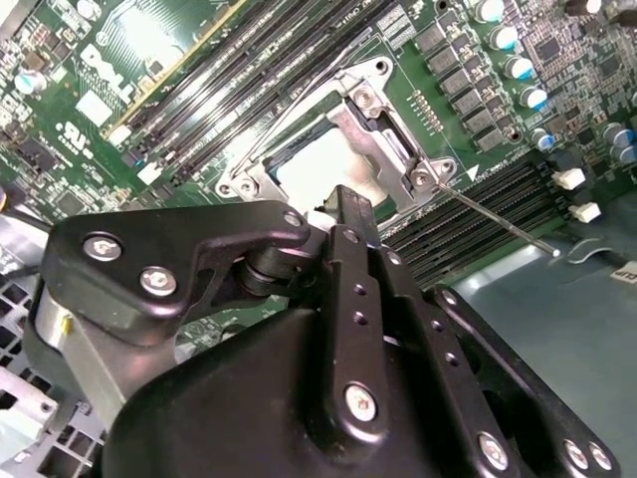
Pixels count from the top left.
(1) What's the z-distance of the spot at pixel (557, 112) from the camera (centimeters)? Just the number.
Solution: 17.2
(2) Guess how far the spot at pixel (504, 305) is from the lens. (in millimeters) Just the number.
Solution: 194
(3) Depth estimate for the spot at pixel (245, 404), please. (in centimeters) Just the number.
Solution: 6.1
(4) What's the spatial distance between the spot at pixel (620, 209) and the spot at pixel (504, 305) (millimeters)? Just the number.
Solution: 70
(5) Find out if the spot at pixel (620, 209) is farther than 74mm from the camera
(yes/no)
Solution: yes
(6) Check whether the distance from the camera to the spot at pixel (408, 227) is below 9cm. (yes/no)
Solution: no
